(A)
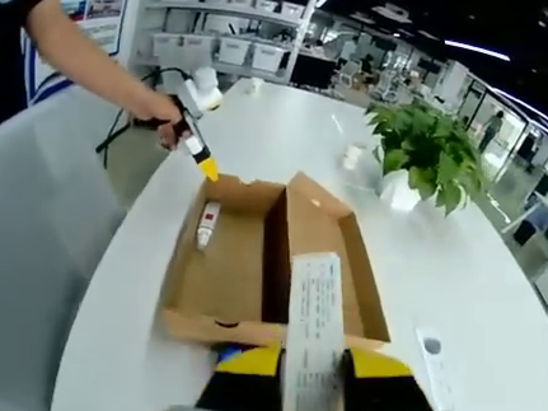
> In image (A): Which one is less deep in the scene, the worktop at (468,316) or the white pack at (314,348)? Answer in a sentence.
Of the white pack at (314,348) and the worktop at (468,316), the one nearer the lens is the white pack.
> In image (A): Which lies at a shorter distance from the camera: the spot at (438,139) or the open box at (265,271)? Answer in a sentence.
Of the spot at (438,139) and the open box at (265,271), the lower depth value goes to the open box at (265,271).
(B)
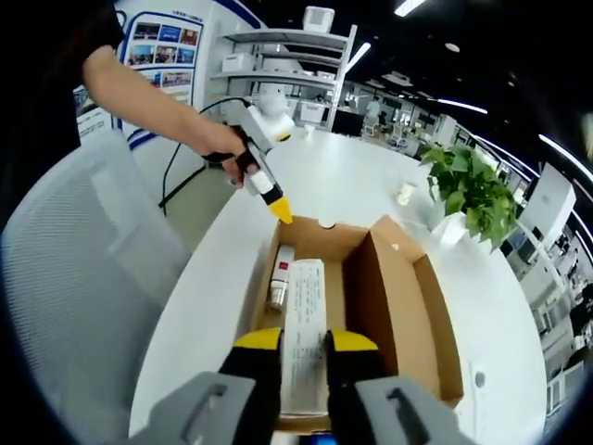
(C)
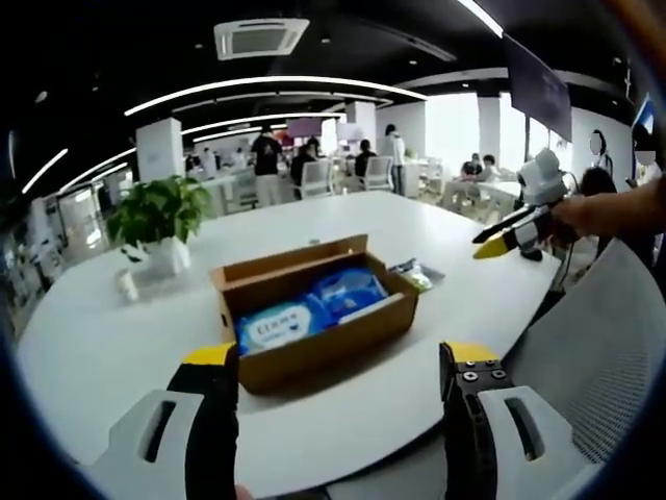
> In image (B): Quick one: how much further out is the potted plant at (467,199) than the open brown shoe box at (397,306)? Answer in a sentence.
The distance from the camera to the potted plant at (467,199) minus the distance to the open brown shoe box at (397,306) comes out to 15.1 centimeters.
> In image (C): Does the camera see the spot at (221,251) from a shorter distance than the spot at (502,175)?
yes
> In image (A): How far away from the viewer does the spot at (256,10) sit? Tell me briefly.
The spot at (256,10) is at a depth of 180.2 centimeters.
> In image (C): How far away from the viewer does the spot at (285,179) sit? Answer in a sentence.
The z-distance from the camera to the spot at (285,179) is 297.6 centimeters.
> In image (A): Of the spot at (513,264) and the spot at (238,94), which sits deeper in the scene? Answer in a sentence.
Between the spot at (513,264) and the spot at (238,94), the one lying at greater depth is the spot at (238,94).
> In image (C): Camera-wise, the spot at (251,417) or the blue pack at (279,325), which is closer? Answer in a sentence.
Of the blue pack at (279,325) and the spot at (251,417), the one nearer the lens is the spot at (251,417).
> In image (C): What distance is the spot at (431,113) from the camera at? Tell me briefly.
The spot at (431,113) is at a depth of 468.8 centimeters.
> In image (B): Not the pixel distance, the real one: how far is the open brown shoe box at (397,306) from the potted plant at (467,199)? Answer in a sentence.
distance from the open brown shoe box at (397,306) to the potted plant at (467,199) is roughly 39.2 centimeters
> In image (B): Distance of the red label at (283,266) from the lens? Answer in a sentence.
Along the camera's viewing axis, the red label at (283,266) is 30.5 centimeters out.
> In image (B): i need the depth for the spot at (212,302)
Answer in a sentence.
The spot at (212,302) has a depth from the camera of 26.4 centimeters.
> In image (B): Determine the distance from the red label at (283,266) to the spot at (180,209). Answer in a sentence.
The Euclidean distance from the red label at (283,266) to the spot at (180,209) measures 176.3 centimeters.
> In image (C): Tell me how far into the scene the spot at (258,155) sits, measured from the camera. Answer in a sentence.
Looking through the camera, the spot at (258,155) is about 257.4 centimeters away.
